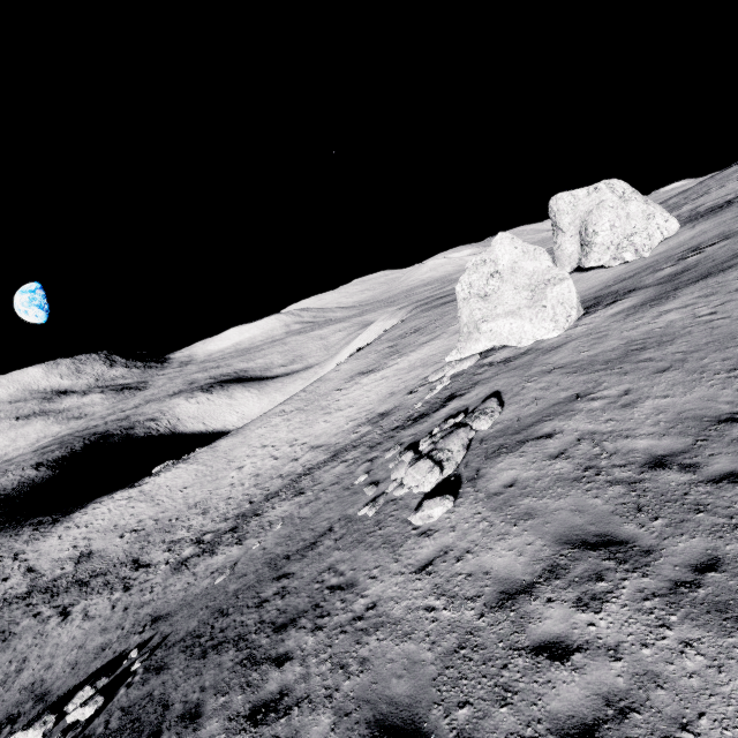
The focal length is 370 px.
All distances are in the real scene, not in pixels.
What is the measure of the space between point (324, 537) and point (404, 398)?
1313 cm

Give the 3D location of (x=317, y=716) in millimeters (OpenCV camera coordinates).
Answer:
(-872, 5911, 6273)

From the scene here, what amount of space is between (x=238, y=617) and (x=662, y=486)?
38.6 ft

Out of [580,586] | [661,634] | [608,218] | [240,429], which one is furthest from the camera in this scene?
[240,429]

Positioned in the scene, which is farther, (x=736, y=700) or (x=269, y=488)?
(x=269, y=488)

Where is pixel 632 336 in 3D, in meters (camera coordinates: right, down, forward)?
(9.58, -1.19, 13.41)

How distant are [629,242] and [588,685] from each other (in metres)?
26.6

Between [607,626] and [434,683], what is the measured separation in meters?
2.67

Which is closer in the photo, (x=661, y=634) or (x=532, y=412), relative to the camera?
(x=661, y=634)

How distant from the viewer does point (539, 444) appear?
9.89 m

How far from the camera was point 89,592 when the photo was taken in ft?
82.3

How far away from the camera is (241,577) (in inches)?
566

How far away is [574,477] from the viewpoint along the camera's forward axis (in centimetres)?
806

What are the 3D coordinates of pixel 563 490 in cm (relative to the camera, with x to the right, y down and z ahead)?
(414, 259, 786)

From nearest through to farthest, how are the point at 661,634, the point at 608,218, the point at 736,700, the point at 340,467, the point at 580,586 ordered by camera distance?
the point at 736,700
the point at 661,634
the point at 580,586
the point at 340,467
the point at 608,218

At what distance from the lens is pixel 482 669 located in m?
5.42

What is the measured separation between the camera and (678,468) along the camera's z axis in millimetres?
6871

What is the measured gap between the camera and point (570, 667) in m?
4.81

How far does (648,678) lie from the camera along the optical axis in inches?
167

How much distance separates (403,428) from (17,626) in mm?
29038

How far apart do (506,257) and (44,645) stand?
33.8m

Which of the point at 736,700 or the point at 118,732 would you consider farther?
the point at 118,732

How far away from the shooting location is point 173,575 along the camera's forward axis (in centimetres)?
2039
